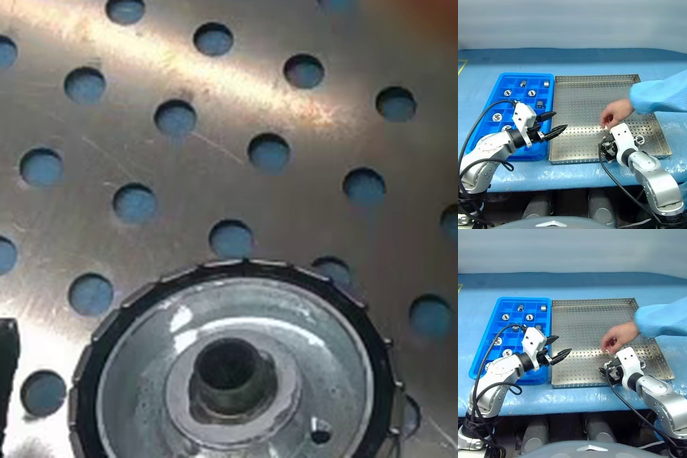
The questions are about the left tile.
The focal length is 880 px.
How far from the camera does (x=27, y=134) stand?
0.457 ft

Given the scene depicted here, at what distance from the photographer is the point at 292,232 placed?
0.131 m

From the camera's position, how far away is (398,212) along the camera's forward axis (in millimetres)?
132

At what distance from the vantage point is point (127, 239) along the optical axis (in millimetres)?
131

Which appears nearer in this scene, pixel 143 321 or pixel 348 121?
pixel 143 321

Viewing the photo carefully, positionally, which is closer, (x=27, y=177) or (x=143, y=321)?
(x=143, y=321)

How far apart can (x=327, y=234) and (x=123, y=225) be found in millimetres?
31

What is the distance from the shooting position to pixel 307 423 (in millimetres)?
94

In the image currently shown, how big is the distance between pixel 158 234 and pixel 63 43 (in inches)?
1.55

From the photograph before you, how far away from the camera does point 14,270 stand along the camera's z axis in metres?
0.129

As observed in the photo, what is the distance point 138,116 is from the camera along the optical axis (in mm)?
140

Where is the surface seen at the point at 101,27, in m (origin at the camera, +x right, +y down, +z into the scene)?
(-0.022, -0.034, 0.149)

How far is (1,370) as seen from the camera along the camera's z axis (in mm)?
94

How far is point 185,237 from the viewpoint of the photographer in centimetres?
13.1

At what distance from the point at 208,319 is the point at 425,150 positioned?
5.4cm

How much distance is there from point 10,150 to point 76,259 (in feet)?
0.073

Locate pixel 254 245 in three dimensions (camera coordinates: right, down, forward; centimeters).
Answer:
(0.4, 0.2, 13.0)

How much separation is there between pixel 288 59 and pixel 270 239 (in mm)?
33

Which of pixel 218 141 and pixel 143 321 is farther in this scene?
pixel 218 141

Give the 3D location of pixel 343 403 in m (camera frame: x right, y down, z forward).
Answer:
(0.012, 0.019, 0.094)
